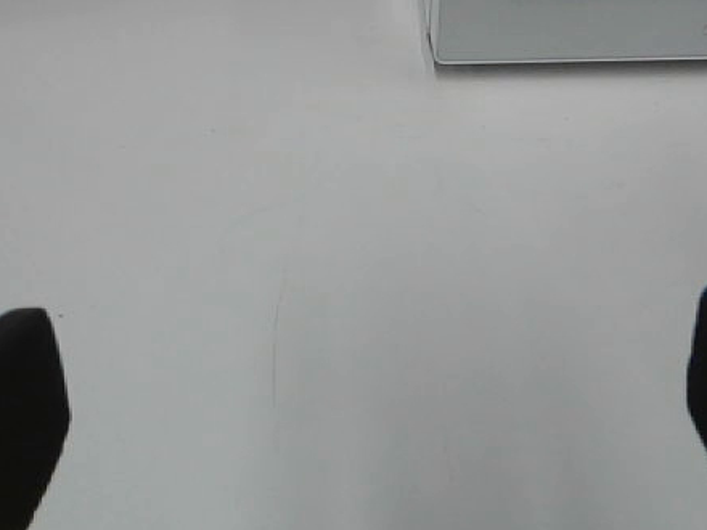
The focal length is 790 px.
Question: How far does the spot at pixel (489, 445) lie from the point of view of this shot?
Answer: 14.8 in

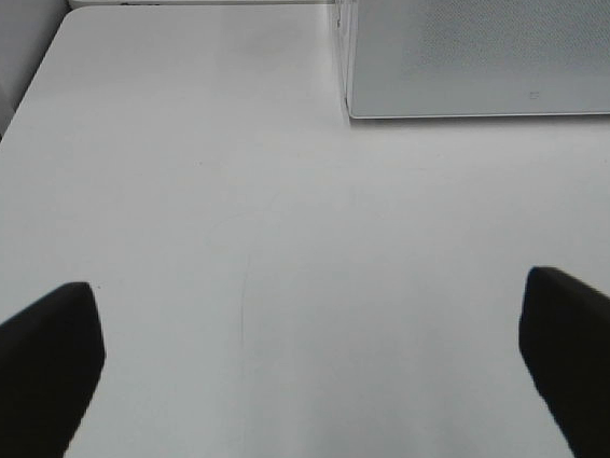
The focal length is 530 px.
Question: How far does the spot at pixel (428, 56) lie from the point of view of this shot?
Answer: 18.5 in

